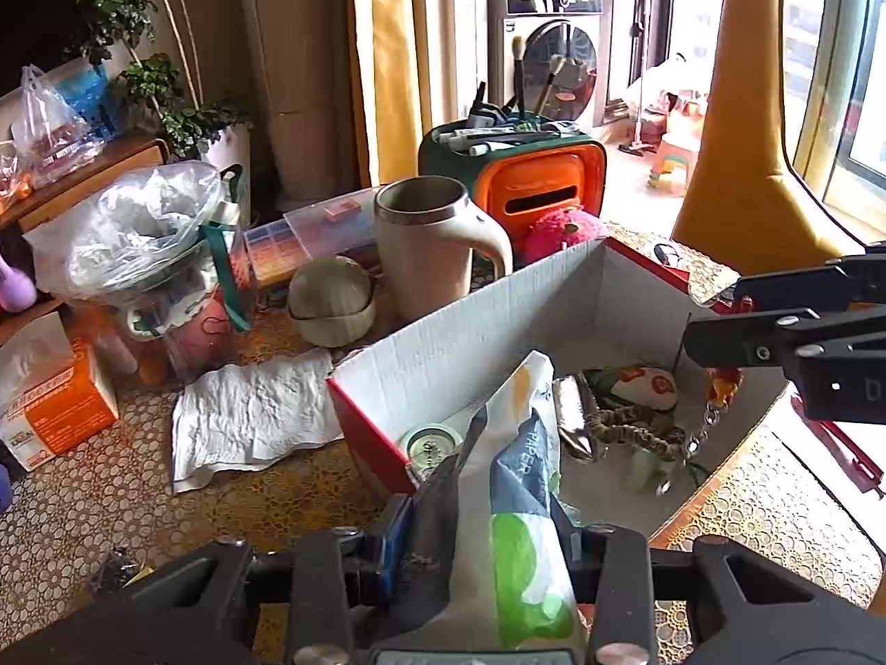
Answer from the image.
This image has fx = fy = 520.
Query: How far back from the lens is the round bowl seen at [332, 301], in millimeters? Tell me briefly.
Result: The camera is separated from the round bowl seen at [332, 301] by 453 mm.
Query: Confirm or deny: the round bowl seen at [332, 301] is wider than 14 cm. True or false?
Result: False
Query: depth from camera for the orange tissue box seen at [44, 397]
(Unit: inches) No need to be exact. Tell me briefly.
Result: The orange tissue box seen at [44, 397] appears at a camera distance of 15 in.
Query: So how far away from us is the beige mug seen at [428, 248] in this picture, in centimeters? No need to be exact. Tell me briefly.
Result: Along the camera's viewing axis, the beige mug seen at [428, 248] is 45 cm out.
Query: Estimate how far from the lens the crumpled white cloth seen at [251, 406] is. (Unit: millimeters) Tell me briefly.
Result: Looking through the camera, the crumpled white cloth seen at [251, 406] is about 448 mm away.
